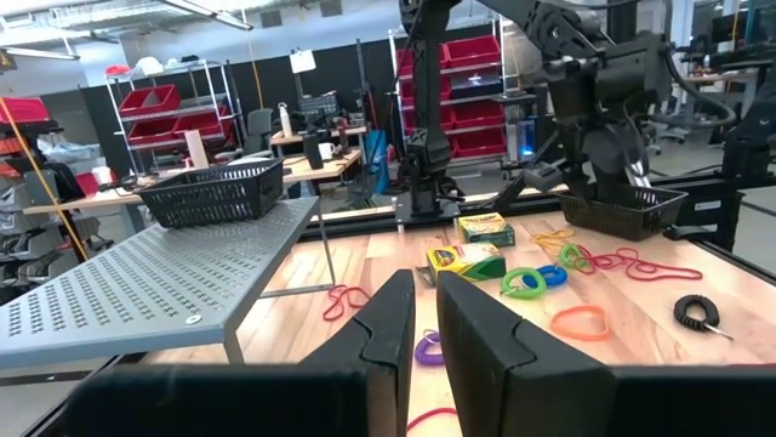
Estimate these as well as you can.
### Starting at the gripper's fingertips, how far do you go along each camera axis (x right, y up, z backward) to get to the purple coil? Answer in inches as x, y, z.
(1.2, -4.6, -11.0)

